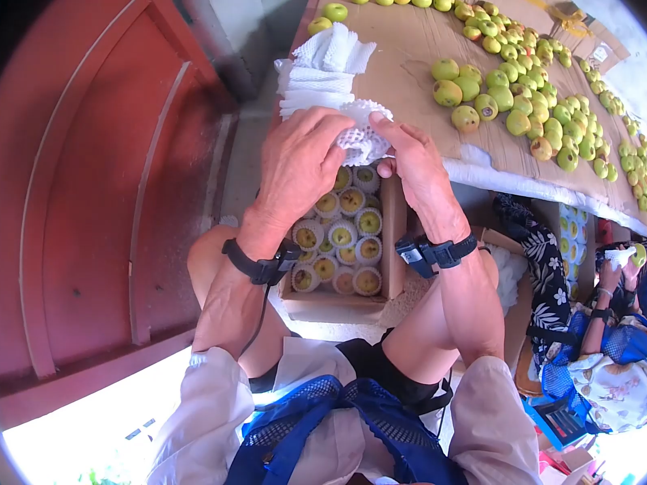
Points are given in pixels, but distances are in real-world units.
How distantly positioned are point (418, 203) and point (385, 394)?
0.371m

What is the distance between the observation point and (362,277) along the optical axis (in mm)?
649

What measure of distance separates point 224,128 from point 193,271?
0.716 m

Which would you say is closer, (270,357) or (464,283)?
(464,283)

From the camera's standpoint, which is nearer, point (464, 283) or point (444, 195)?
point (444, 195)

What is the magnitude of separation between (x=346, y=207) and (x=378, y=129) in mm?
423

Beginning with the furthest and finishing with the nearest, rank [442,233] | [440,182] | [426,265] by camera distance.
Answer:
[426,265] > [442,233] > [440,182]

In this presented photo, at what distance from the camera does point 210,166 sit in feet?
2.666

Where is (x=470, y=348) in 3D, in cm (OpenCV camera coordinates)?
(21.3, 15.4, 29.1)

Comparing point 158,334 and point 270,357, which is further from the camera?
point 158,334

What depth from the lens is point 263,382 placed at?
40.2 cm

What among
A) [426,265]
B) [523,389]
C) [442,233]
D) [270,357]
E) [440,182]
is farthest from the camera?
[523,389]

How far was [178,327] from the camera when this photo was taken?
0.614 meters

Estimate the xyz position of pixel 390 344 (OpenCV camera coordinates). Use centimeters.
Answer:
(13.4, 20.6, 45.8)

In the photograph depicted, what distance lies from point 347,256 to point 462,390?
1.654 ft

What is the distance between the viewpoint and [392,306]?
785 mm

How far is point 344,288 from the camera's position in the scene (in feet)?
2.278

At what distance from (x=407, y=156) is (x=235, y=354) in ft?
1.139

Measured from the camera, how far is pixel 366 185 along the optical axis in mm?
680

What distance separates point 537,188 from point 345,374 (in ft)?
1.929

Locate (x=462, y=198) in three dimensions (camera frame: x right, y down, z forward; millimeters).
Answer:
(492, -162, 774)

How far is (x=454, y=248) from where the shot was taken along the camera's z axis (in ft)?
0.877

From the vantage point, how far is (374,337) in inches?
30.46
